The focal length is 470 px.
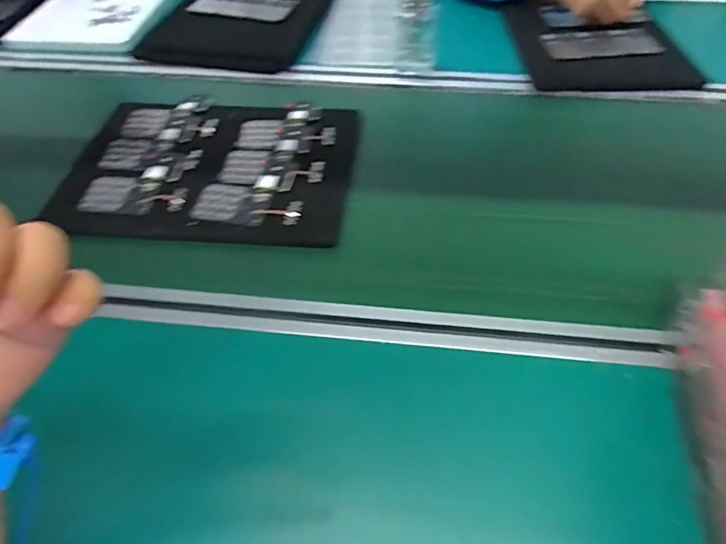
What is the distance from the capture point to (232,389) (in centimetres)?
41.9

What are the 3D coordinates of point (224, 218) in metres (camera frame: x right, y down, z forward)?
(-0.153, -0.057, 0.536)

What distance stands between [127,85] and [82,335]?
55.6cm

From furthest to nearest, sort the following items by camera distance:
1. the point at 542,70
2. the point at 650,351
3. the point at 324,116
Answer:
1. the point at 542,70
2. the point at 324,116
3. the point at 650,351

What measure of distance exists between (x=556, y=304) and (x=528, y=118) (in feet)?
1.159

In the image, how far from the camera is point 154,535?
35.1 cm

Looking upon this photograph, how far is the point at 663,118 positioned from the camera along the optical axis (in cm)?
69.3

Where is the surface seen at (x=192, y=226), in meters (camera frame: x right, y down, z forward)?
(-0.189, -0.049, 0.534)

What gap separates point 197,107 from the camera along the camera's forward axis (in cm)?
69.5

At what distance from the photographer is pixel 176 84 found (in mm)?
779

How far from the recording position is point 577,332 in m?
0.431

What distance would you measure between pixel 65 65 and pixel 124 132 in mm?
268

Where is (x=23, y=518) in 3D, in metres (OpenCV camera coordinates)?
(-0.247, 0.181, 0.336)

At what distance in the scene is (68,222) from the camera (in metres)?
0.555

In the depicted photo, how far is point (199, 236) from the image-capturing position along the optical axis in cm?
53.1

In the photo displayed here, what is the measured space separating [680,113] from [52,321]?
0.812 metres

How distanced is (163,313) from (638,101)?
0.699 metres

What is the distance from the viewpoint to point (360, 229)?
1.748 feet

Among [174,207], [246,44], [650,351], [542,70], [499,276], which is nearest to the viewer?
[650,351]

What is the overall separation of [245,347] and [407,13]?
1.775 ft

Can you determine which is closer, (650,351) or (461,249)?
(650,351)

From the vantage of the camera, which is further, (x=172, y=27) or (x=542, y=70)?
(x=172, y=27)

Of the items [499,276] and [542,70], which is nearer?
[499,276]
